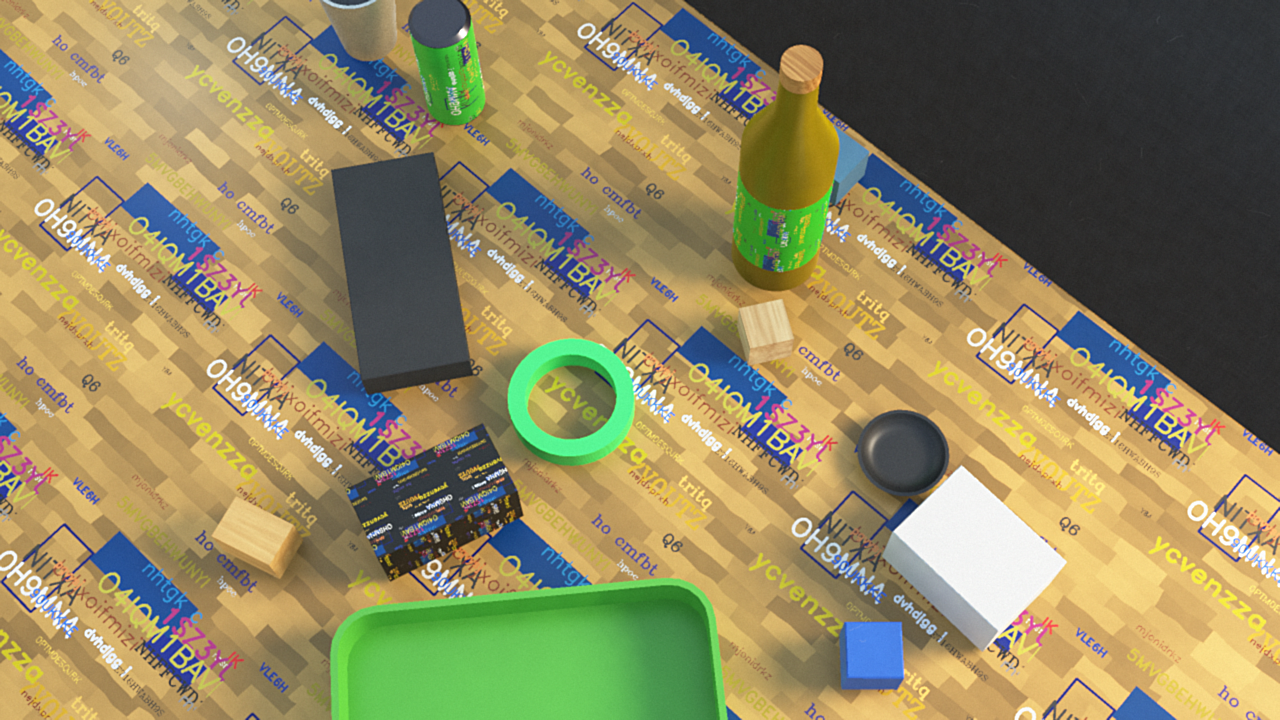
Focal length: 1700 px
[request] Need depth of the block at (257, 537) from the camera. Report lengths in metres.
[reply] 1.34 m.
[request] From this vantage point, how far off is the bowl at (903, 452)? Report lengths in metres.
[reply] 1.40 m.
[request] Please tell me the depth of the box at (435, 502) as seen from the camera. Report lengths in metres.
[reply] 1.33 m.
